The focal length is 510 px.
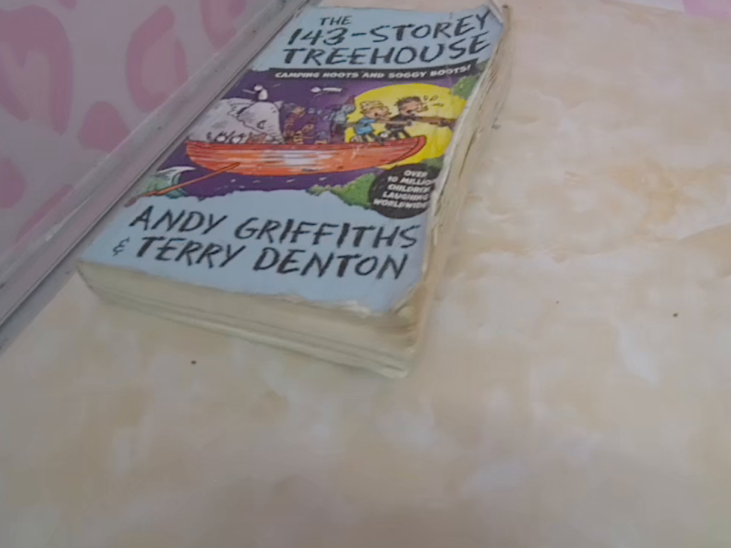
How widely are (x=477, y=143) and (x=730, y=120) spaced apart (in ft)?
0.533

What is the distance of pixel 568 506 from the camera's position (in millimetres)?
146

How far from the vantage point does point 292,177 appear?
0.213 m

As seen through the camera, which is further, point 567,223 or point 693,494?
point 567,223

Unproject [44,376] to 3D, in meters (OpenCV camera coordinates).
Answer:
(-0.110, 0.034, 0.197)

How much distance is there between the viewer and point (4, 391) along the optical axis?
0.194m

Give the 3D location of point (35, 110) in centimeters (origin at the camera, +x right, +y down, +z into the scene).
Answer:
(-16.7, -7.8, 29.9)

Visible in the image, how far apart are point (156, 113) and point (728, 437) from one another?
0.368 meters

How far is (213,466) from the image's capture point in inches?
6.60

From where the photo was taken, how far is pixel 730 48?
0.306m

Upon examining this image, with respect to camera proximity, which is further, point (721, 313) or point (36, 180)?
point (36, 180)

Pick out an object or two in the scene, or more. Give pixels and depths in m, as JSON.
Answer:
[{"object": "Treehouse paperback", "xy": [307, 160], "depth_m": 0.219}]

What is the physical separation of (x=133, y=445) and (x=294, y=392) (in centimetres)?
5.1

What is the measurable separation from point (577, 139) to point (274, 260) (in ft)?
0.569

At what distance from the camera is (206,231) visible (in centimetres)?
20.0

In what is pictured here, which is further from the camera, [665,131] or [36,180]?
[36,180]

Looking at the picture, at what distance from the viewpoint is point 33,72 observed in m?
0.293

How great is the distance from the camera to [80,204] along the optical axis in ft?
1.066
